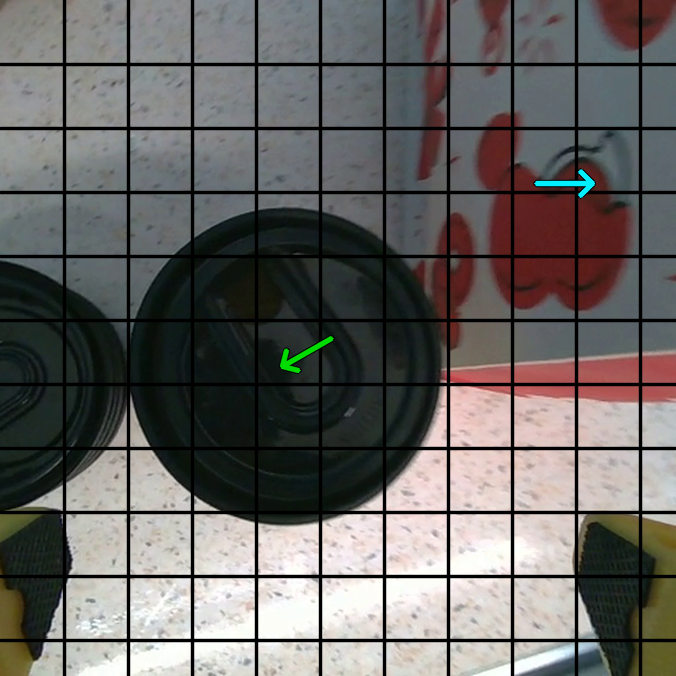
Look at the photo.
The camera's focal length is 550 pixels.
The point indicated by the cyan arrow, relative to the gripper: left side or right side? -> Right
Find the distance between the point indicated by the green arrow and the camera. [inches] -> 5.6 in
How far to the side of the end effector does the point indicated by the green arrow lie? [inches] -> Left 0.4 in
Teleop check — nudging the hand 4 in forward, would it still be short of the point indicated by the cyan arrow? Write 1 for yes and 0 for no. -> 0
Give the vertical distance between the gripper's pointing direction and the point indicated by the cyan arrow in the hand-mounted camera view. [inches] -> Up 1.9 in
